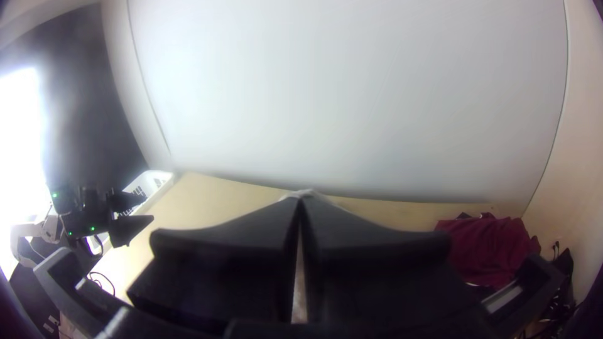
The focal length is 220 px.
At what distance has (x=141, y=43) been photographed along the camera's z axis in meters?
0.814

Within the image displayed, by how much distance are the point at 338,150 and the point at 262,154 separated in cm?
30.2

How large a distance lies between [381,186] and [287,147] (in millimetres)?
348

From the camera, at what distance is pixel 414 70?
46.6 cm

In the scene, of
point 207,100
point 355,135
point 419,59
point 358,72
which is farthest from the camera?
point 207,100

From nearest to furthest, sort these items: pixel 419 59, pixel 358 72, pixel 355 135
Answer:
pixel 419 59 → pixel 358 72 → pixel 355 135

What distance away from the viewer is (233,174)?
95.2 centimetres

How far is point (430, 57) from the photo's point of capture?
43.2 cm

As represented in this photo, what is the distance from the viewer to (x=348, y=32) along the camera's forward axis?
1.587 feet

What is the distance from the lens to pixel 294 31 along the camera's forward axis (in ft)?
1.745

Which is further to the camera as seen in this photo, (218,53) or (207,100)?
(207,100)

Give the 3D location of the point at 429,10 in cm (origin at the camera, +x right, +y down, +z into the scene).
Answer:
(30.4, -31.8, 37.2)

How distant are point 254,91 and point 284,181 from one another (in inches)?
14.47

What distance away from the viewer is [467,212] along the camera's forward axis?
44.8cm

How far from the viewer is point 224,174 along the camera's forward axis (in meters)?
0.982

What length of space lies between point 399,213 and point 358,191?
0.211 m

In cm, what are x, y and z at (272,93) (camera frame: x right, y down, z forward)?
(-9.4, -15.8, 66.5)

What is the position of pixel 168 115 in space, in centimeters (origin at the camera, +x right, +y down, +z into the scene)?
(-70.1, -15.1, 96.7)

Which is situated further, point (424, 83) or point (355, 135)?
point (355, 135)

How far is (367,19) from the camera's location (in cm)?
44.7

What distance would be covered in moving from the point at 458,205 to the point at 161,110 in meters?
1.345

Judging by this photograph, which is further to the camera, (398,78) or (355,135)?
(355,135)

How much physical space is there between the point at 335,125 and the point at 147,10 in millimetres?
1043
